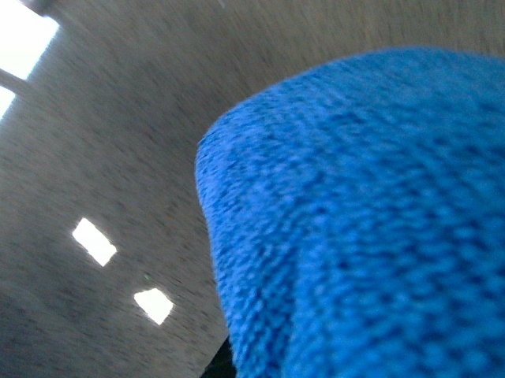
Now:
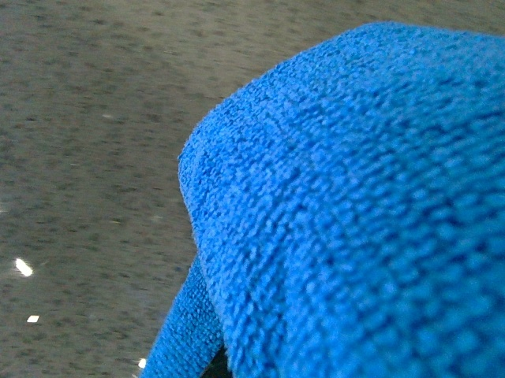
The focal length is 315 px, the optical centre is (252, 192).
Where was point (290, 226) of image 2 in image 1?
moved
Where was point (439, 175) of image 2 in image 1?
moved
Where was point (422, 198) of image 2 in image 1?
moved
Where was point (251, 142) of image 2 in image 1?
moved
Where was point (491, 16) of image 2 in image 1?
out of view
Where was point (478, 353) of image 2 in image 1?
on the gripper
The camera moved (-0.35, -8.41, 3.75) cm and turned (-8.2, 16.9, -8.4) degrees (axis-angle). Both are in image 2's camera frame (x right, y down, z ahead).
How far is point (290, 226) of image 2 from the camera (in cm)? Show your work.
Same point in image 1: it moved, so can't triangulate
Estimated depth ≈ 5.7 cm
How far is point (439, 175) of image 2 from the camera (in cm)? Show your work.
Same point in image 1: it moved, so can't triangulate
Estimated depth ≈ 4.4 cm
